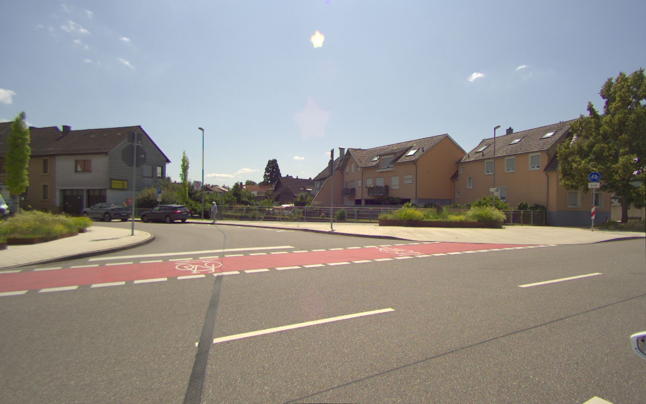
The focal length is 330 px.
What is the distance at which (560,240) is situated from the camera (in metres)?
13.5

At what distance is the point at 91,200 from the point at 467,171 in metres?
41.7

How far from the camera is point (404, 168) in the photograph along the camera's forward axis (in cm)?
4159

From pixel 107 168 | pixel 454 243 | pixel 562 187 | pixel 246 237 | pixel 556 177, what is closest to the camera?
pixel 454 243

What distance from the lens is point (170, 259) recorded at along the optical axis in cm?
792

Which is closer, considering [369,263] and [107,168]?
[369,263]

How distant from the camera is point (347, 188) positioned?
51.3 meters

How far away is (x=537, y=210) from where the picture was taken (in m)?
29.5

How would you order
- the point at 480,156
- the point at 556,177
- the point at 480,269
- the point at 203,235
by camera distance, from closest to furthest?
the point at 480,269 < the point at 203,235 < the point at 556,177 < the point at 480,156

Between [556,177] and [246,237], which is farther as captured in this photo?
[556,177]

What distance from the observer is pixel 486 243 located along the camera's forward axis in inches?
472

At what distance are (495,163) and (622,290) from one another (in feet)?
107

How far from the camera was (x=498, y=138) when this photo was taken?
38.8 metres

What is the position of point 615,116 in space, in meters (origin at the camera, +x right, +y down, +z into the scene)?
(20.02, -5.81, 22.85)

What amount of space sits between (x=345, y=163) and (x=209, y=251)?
47.2m

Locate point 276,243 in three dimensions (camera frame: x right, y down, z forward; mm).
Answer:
(-1707, 1290, 11493)

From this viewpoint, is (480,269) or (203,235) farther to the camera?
(203,235)

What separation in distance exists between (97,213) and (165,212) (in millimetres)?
6984

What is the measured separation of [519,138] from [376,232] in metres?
28.2

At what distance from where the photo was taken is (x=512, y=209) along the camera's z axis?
2905cm

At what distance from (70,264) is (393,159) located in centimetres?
3815

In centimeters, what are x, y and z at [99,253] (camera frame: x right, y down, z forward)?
(-618, 130, 907)

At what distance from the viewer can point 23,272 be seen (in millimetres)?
6658
